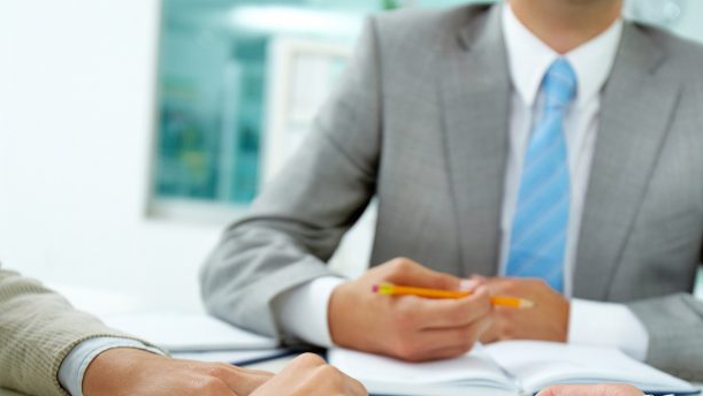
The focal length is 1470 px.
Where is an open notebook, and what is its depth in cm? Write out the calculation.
Position in the image: (502, 372)
Opposite edges: (328, 362), (700, 389)
Apparent size = √((700 - 328)² + (389 - 362)²) = 373 px
Physical size ≈ 27.0 cm
Depth = focal length × physical size / apparent size = 1470 × 27.0 / 373 = 106.4 cm
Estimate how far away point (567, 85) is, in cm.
144.1
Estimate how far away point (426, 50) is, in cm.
145.0
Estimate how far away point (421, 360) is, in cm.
111.1
